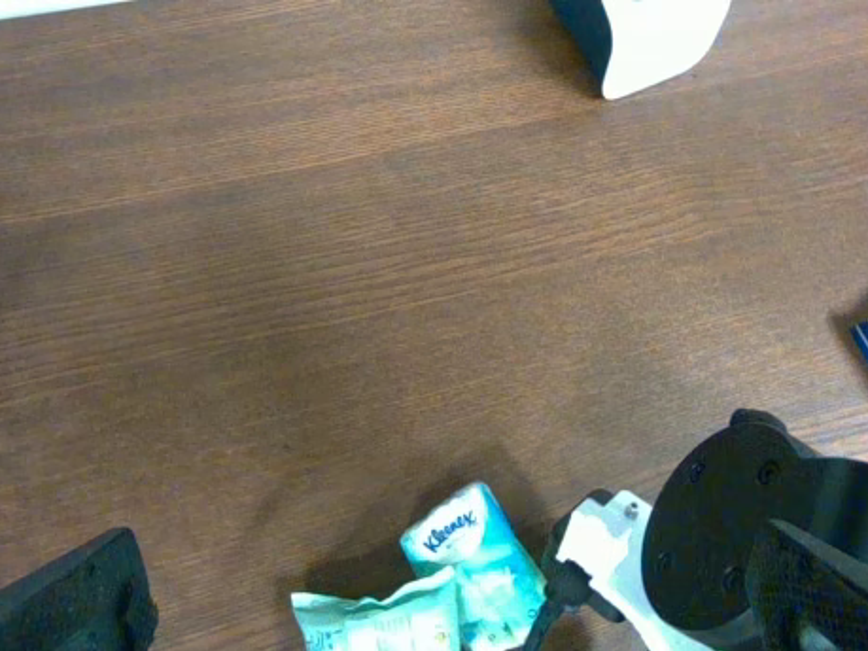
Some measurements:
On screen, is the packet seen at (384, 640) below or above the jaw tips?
Below.
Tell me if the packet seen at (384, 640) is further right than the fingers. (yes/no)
No.
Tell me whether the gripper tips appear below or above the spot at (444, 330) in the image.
Below.
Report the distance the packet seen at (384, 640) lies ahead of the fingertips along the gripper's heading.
12.8 cm.
